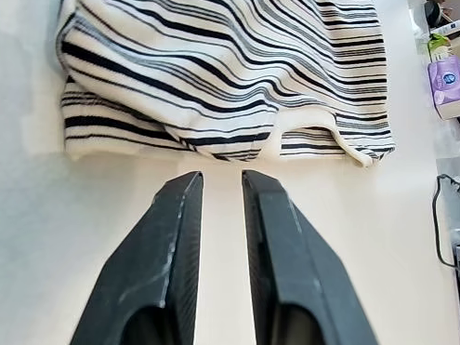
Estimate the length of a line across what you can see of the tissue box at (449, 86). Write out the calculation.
Real size ≈ 14.2 cm
Opposite edges: (443, 60), (456, 117)
Size in pixels = √((456 - 443)² + (117 - 60)²) = 58 px
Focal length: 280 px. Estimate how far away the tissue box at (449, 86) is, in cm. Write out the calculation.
Depth = focal length · real size / size in pixels = 280 · 14.2 / 58 = 68.6 cm
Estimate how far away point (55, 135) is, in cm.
10.1
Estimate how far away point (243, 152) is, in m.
0.144
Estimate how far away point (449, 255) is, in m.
0.458
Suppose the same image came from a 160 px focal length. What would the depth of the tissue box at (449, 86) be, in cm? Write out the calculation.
Depth = focal length · real size / size in pixels = 160 · 14.2 / 58 = 39.2 cm
